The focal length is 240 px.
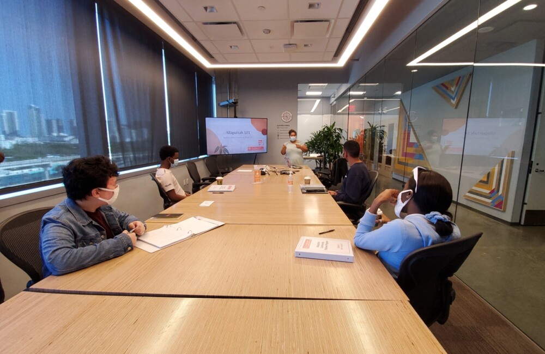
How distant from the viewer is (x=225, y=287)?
92 centimetres

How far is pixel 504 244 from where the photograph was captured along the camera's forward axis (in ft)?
6.18

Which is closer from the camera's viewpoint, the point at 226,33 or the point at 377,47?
the point at 226,33

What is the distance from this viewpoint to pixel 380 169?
416 centimetres

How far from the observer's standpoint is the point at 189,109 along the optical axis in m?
5.20

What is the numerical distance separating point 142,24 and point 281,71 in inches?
149

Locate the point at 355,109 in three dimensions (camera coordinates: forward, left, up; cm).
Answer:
(571, -197, 161)

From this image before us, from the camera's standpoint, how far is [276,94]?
6680mm

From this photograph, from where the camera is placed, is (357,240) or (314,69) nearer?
(357,240)

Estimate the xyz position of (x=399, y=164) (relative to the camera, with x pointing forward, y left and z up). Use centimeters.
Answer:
(338, -180, 17)

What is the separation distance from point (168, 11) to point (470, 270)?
4.59 m

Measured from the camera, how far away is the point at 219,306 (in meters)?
0.82

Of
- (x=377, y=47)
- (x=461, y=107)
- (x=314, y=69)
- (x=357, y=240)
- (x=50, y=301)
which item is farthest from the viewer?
(x=314, y=69)

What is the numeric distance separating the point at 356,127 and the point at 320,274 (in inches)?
201

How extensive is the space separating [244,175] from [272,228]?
2252mm

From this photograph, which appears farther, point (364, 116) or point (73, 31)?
point (364, 116)

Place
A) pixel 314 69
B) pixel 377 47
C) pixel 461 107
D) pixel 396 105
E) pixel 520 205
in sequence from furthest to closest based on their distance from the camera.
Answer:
pixel 314 69 → pixel 377 47 → pixel 396 105 → pixel 461 107 → pixel 520 205

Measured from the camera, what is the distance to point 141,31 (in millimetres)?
3553

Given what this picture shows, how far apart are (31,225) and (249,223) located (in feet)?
3.77

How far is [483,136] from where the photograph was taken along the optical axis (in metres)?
1.93

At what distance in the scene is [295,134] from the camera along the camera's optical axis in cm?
492

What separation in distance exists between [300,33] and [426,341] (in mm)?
4028

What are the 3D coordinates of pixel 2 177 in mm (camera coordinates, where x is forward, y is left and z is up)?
(1831, 2066, -2)
